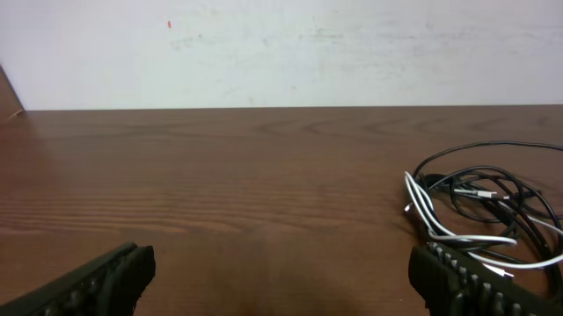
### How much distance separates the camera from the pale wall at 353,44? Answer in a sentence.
The distance between the camera and the pale wall at 353,44 comes out to 54.5 centimeters.

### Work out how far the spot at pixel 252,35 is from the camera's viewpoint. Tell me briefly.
The depth of the spot at pixel 252,35 is 53.4 centimeters.

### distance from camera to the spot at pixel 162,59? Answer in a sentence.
In this image, the depth of the spot at pixel 162,59 is roughly 55.6 centimeters.

